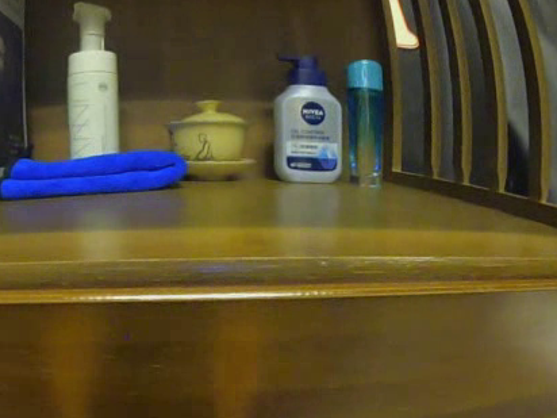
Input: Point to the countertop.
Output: (x=164, y=238)
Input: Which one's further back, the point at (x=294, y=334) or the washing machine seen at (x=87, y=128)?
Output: I can't find the washing machine in this picture.
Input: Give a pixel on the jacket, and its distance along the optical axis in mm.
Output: I can't find the jacket in this picture.
